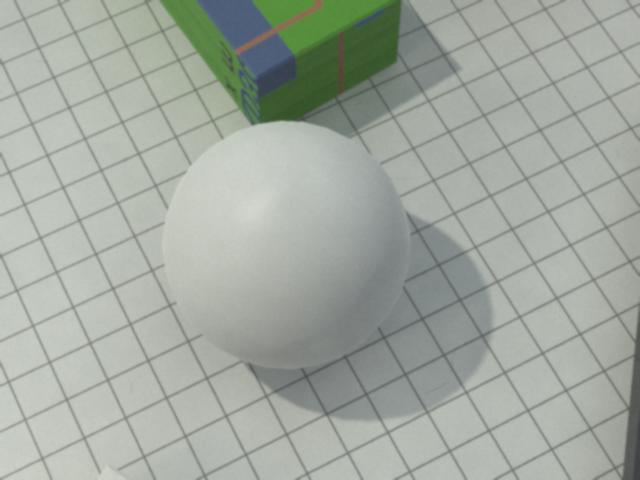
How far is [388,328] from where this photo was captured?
37.9 centimetres

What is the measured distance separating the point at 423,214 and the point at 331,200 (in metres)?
0.075

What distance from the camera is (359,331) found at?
13.32 inches

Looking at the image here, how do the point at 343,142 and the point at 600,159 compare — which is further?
the point at 600,159

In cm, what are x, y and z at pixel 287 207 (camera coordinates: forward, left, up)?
(32.2, 0.8, 0.8)

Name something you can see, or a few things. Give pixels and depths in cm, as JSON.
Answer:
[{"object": "ball", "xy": [286, 245], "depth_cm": 32.0}]

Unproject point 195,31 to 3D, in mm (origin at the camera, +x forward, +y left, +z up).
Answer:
(407, 39, 65)

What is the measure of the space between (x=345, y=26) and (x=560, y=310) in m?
0.104

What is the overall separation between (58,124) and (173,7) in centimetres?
5.2

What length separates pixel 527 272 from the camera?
1.267 feet

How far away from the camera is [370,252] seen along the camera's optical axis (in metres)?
0.329

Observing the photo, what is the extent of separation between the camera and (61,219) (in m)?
0.395

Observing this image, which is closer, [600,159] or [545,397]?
[545,397]

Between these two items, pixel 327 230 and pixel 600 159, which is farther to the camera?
pixel 600 159

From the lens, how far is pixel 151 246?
1.283 ft

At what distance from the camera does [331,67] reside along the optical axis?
1.294ft

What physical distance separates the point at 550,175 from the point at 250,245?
11.9 cm

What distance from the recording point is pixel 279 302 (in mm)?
324
